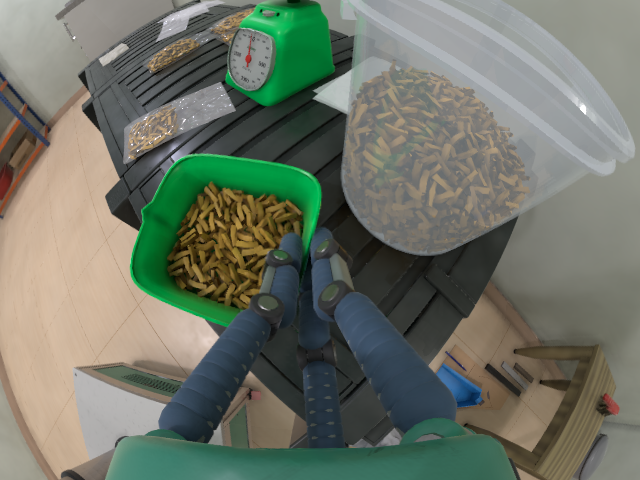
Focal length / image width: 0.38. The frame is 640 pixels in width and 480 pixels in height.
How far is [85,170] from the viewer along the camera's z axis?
974 millimetres

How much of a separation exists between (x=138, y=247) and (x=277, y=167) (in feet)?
0.430

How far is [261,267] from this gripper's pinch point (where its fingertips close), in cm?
5.2

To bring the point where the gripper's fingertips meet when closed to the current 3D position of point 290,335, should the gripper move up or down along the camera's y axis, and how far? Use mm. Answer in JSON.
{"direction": "down", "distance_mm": 70}

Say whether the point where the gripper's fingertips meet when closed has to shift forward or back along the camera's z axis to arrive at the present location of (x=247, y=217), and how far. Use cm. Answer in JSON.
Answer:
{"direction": "forward", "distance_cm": 3.3}

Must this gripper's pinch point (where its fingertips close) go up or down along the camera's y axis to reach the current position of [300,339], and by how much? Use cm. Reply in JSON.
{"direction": "down", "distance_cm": 3.8}

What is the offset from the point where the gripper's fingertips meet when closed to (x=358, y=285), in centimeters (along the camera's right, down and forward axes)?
(4.1, 2.9, 3.8)

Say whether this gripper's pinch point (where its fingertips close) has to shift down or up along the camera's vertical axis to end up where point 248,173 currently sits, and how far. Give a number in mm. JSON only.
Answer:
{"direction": "up", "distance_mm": 64}

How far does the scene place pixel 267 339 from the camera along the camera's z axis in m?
0.091

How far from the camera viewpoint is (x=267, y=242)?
202 mm

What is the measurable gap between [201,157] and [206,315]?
0.130m

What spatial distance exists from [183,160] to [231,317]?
0.456 feet

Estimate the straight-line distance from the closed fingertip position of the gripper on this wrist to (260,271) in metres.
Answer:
0.055

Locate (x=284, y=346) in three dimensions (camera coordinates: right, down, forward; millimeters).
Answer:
(-30, 89, 188)

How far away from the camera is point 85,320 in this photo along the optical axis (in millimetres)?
714

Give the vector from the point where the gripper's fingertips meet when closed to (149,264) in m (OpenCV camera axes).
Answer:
(-0.134, 0.011, 0.000)

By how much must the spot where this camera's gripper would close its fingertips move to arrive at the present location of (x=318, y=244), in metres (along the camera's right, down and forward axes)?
(0.007, -0.007, -0.022)

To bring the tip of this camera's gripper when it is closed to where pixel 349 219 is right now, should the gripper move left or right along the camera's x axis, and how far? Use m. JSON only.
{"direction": "right", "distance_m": 0.035}

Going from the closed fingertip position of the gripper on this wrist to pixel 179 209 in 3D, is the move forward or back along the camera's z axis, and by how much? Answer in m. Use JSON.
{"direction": "forward", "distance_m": 0.029}

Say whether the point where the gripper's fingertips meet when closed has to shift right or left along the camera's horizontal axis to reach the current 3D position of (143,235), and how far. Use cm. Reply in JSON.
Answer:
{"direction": "left", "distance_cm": 13.6}
